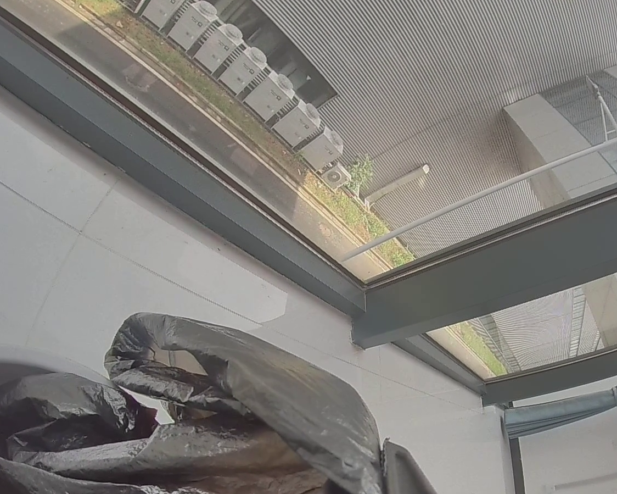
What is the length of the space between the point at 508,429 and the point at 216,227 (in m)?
2.631

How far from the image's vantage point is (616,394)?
47.40 inches

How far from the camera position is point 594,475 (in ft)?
3.574

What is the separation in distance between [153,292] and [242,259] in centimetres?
19.8

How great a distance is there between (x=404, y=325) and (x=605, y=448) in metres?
2.636

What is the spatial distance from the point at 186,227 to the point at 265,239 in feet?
0.501

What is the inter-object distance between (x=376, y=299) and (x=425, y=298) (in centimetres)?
14.7

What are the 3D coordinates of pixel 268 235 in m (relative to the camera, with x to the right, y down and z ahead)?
(-0.082, -0.024, 0.599)

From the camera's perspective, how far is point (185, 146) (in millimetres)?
514

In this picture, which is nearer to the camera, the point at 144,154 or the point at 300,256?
the point at 144,154

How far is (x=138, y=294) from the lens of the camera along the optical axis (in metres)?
0.411

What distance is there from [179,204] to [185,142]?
0.110 metres

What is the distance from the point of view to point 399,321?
66.7cm

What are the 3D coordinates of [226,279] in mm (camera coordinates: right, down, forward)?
(-157, 59, 543)

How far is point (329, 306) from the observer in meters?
0.737

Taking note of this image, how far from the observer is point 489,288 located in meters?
0.542

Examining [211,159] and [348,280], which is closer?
[211,159]

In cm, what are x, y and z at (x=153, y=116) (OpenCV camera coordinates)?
(-27.6, -23.4, 47.7)

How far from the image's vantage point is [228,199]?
0.555 meters

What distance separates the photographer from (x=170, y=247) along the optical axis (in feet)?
1.593
